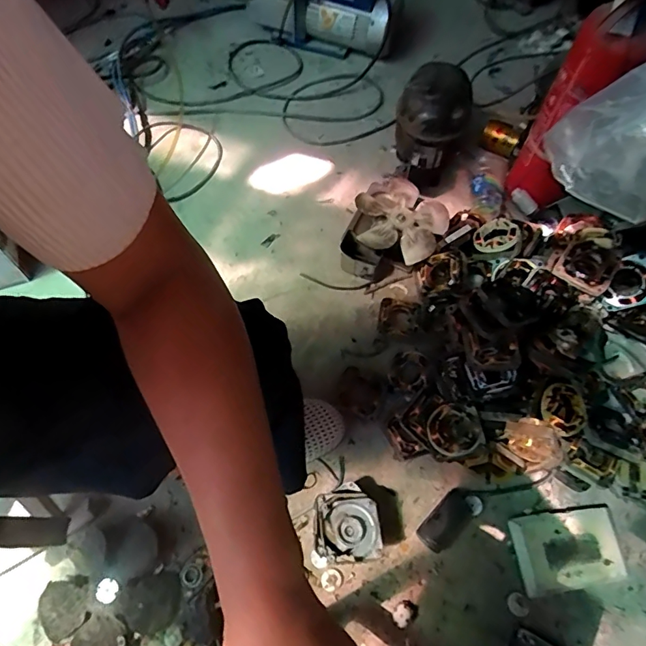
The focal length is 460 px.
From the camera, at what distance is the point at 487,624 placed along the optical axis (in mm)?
670

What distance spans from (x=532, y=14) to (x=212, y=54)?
0.79m

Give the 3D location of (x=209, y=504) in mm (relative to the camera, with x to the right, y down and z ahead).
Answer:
(-67, 108, 273)

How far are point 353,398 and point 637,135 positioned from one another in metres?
0.53

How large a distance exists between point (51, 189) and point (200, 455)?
0.17m

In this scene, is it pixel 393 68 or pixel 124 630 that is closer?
pixel 124 630

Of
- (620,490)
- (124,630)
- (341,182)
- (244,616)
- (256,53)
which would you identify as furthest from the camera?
(256,53)

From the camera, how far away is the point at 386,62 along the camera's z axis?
3.522ft

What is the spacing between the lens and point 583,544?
2.255 ft

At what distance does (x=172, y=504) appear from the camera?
29.12 inches

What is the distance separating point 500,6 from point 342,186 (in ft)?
2.31

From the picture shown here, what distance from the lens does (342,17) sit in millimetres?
1036

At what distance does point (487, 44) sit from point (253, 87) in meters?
0.62

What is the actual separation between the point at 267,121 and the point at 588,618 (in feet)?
3.70

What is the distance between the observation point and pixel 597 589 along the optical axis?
680mm

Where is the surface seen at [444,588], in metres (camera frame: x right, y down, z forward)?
(0.181, 0.397, 0.695)

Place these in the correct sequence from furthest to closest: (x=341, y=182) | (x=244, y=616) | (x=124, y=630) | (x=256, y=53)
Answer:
(x=256, y=53)
(x=341, y=182)
(x=124, y=630)
(x=244, y=616)

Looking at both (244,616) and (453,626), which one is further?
(453,626)

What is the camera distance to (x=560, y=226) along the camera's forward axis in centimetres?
88.7

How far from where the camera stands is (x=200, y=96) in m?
1.14

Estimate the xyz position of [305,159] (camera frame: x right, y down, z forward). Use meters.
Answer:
(-0.039, -0.363, 1.015)

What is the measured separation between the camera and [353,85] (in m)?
1.12

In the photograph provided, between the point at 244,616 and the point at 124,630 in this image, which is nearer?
the point at 244,616
